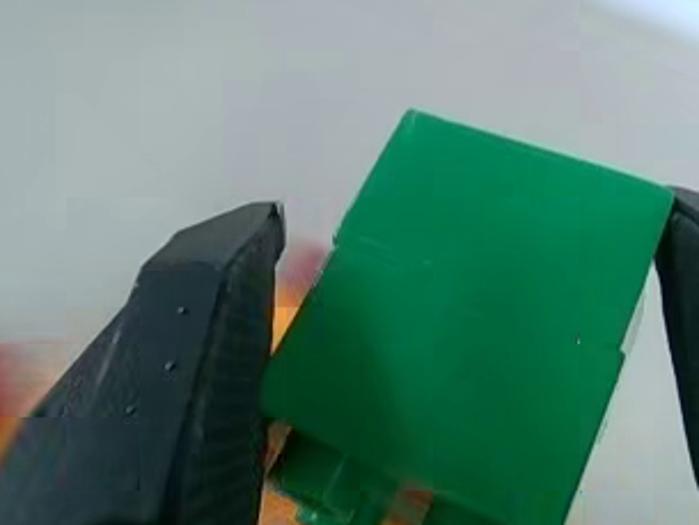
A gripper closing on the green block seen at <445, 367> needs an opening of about 0.03 m.
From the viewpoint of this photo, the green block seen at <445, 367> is 0.09 m away.
